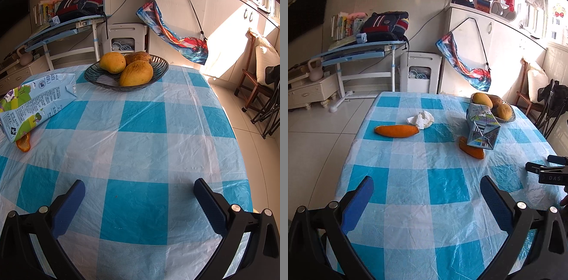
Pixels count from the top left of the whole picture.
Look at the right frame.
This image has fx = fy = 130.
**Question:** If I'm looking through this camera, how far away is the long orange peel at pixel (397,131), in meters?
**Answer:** It's 0.223 meters away.

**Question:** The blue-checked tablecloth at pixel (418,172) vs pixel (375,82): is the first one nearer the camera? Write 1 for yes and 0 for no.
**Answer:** 1

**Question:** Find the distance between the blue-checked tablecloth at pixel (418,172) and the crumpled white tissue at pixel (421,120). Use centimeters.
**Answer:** approx 10.6 centimeters

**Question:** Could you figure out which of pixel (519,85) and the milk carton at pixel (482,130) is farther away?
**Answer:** pixel (519,85)

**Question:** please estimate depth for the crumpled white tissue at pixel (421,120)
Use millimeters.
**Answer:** The camera is 250 millimeters from the crumpled white tissue at pixel (421,120).

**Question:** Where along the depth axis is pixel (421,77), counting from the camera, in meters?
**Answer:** Maybe 1.124 meters.

